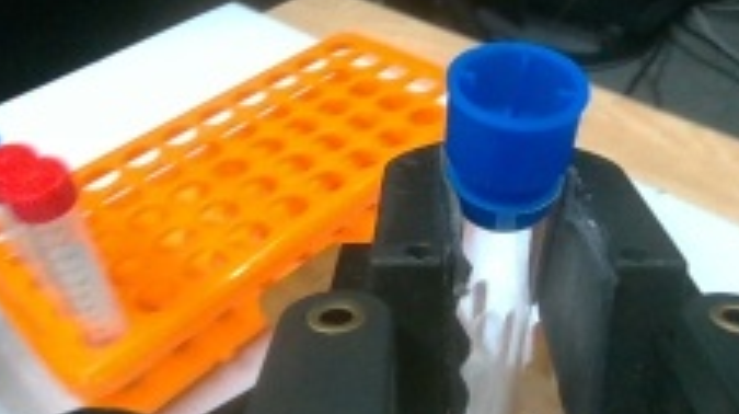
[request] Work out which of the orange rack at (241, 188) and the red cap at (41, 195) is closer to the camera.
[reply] the red cap
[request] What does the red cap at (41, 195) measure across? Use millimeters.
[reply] 20 mm
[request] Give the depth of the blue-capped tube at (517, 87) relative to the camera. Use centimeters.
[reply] 7.2 cm
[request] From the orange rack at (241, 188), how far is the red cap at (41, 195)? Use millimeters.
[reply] 122 mm
